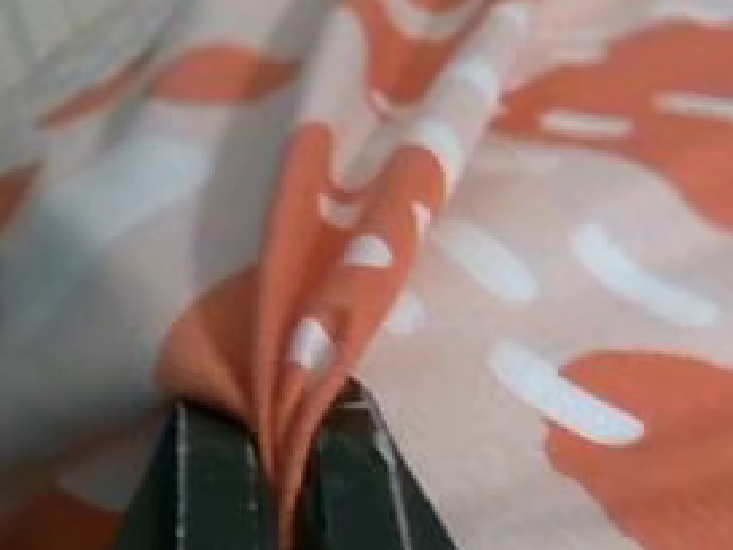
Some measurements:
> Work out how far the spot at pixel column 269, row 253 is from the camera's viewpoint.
119 millimetres
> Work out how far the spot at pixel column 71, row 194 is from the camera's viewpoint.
143 millimetres
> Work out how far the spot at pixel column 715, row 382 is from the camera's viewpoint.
134 millimetres
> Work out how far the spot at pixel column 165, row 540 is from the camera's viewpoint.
77 millimetres
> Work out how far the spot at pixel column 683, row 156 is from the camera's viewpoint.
169 millimetres
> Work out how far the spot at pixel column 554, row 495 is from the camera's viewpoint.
115 millimetres
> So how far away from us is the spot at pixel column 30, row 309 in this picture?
131 millimetres
